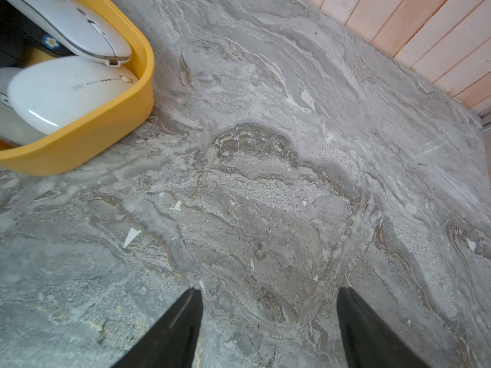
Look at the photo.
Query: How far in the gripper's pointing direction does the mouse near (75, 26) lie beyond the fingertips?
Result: 153 millimeters
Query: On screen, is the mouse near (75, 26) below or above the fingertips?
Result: above
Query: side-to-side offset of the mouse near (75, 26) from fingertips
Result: 173 millimeters left
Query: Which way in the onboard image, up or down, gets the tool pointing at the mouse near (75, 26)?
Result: up
